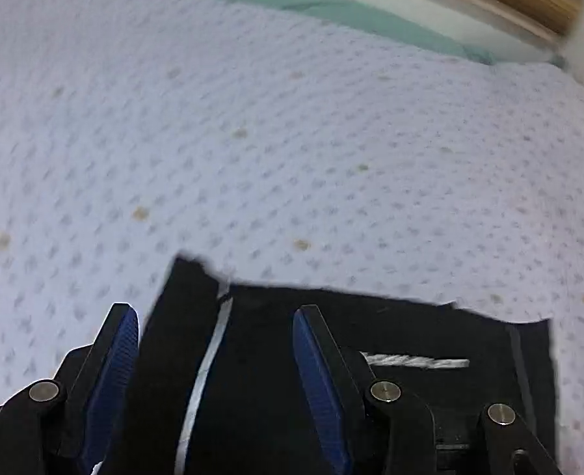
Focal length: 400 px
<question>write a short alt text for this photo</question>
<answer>dark gripper fingers over a black striped garment on a white spotted cloth.</answer>
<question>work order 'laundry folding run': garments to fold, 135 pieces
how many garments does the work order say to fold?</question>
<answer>the work order says 135 pieces.</answer>
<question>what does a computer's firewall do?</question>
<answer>blocks unwanted network traffic</answer>
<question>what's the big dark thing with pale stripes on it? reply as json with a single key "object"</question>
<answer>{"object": "black garment"}</answer>
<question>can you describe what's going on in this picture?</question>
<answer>a black piece of clothing with pale stripes is lying on a white fabric surface covered in small spots. dark gripper fingers with round screws poke in from the bottom of the view, and there's a strip of green along the top.</answer>
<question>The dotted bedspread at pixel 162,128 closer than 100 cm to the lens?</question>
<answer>Yep.</answer>
